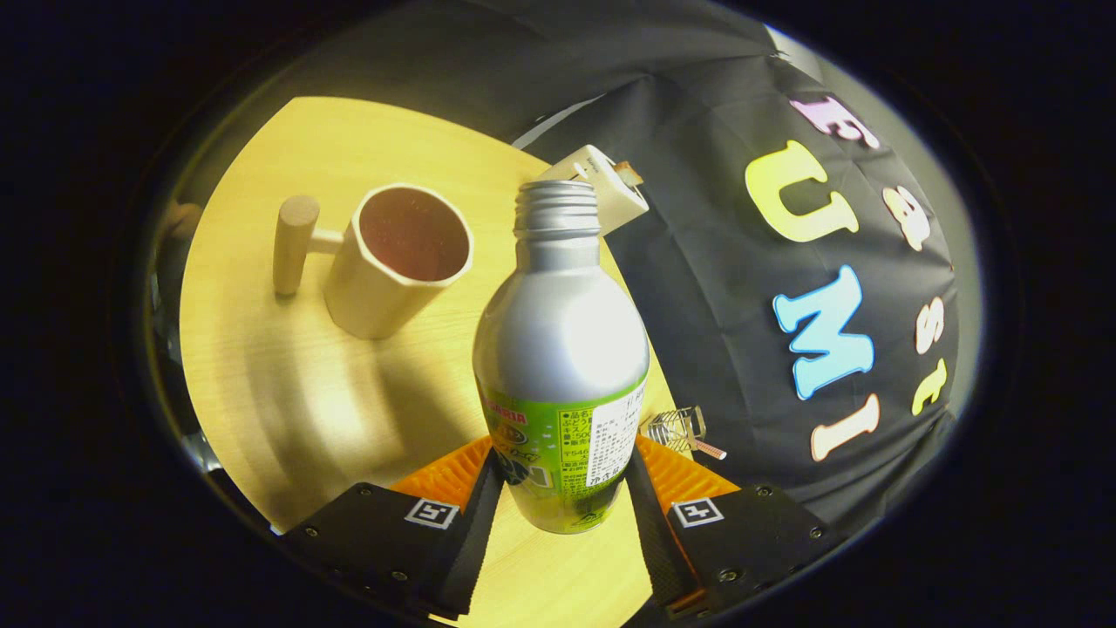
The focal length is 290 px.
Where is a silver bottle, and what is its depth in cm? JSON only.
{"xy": [560, 345], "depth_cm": 7.7}
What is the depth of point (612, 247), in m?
0.777
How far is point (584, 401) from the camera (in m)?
0.079
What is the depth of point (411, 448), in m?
0.201
